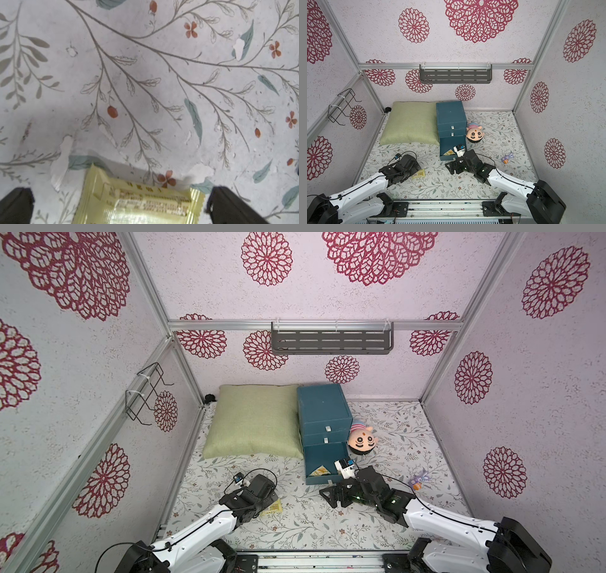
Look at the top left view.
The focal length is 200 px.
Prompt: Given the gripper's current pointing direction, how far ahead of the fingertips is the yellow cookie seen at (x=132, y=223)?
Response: 0.006 metres

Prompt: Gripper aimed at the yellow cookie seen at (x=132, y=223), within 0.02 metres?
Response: no

